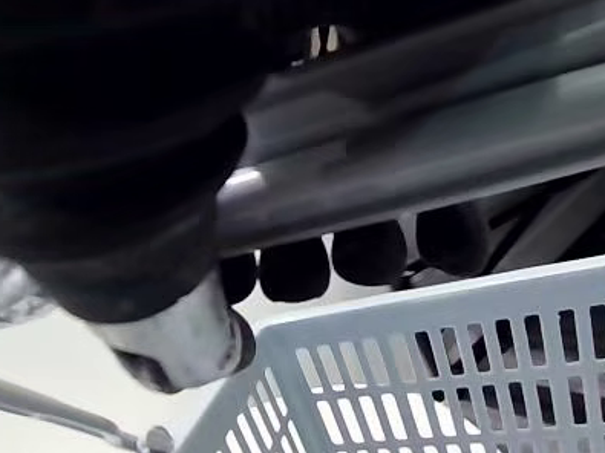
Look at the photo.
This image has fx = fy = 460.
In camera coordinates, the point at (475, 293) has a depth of 27.0 cm.
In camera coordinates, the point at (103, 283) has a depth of 6.4 cm.
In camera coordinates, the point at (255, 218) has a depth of 8.2 cm.
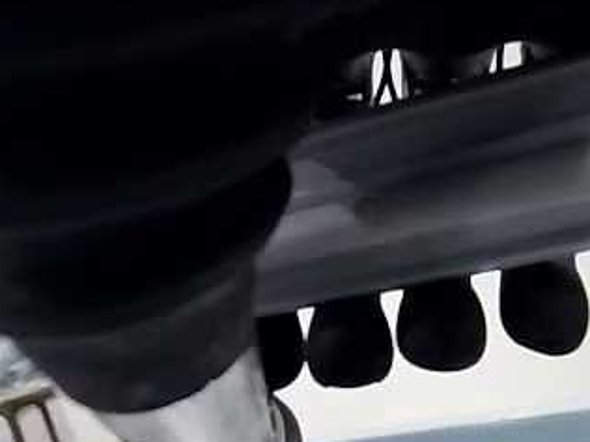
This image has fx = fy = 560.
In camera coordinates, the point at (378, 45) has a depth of 7.4 cm.
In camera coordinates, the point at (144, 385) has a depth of 7.0 cm.
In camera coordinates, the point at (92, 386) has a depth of 6.9 cm.
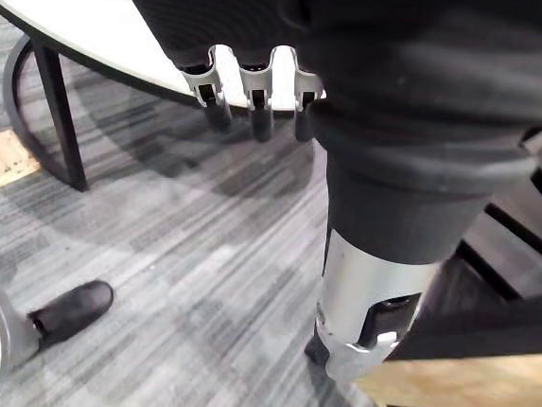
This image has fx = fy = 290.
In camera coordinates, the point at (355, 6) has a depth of 5.5 cm.
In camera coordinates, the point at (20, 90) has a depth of 66.5 cm.
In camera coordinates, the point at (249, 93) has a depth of 15.2 cm.
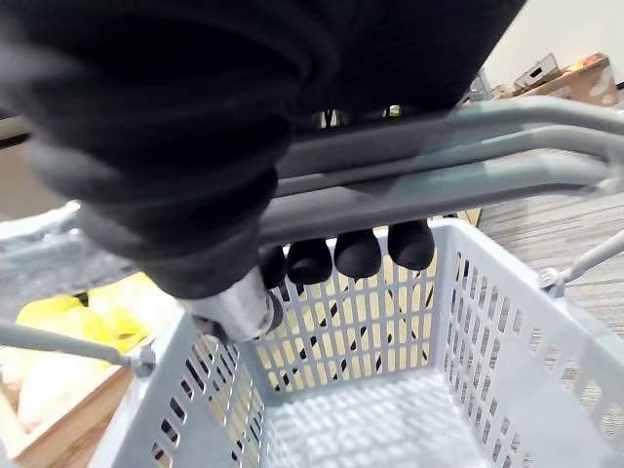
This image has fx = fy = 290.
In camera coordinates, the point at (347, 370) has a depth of 34.2 cm.
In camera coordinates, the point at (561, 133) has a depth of 6.7 cm.
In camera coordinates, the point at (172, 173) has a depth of 4.8 cm.
